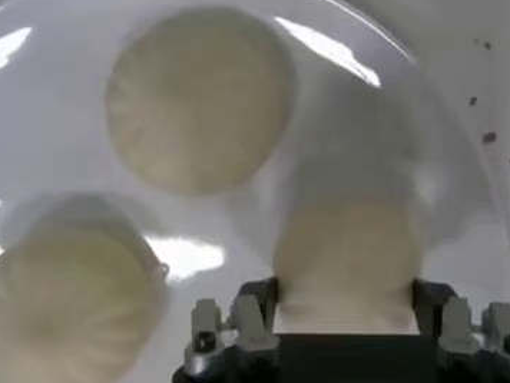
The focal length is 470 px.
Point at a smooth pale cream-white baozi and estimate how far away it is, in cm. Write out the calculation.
Location: (199, 88)
Endpoints: (199, 9), (199, 194)
Apparent size = 194 - 9 = 185 px
Actual size ≈ 8.8 cm
Distance from the camera = focal length * actual size / apparent size = 470 * 8.8 / 185 = 22.4 cm
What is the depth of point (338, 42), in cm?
22.8
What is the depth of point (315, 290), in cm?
22.8
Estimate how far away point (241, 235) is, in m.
0.247
